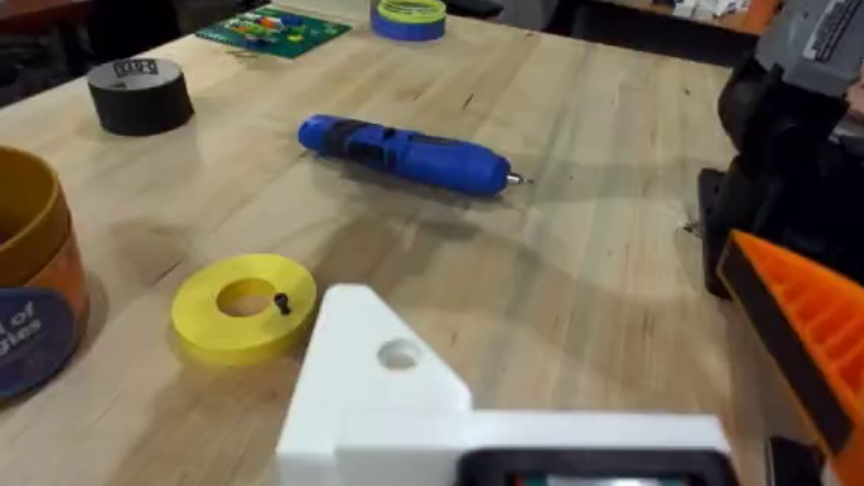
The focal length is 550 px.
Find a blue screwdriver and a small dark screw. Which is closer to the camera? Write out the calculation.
Blue screwdriver: at (406, 156), depth ≈ 49.6 cm
Small dark screw: at (279, 302), depth ≈ 34.7 cm
Comparison: 34.7 < 49.6
Closer: small dark screw
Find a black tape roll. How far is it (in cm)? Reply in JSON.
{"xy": [139, 94], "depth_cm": 52.2}
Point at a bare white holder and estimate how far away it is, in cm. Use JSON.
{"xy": [376, 382], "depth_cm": 12.4}
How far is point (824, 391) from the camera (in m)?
0.17
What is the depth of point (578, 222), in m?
0.49
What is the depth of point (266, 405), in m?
0.32
